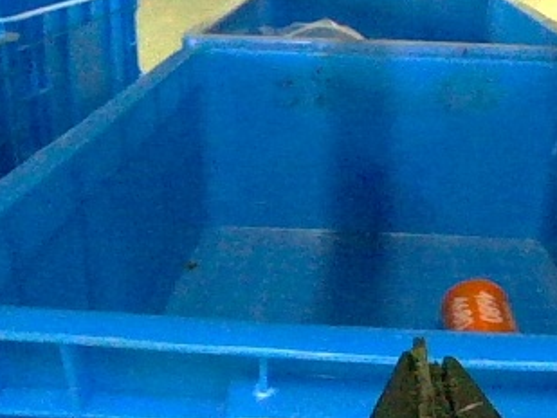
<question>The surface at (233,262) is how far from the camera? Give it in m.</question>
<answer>0.577</answer>
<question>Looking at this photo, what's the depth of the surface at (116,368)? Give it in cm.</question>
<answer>20.0</answer>
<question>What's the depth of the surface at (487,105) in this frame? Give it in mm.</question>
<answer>567</answer>
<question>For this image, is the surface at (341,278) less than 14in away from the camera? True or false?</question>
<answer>False.</answer>
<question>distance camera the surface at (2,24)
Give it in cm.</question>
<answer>66.4</answer>
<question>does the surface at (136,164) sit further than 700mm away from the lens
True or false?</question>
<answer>False.</answer>
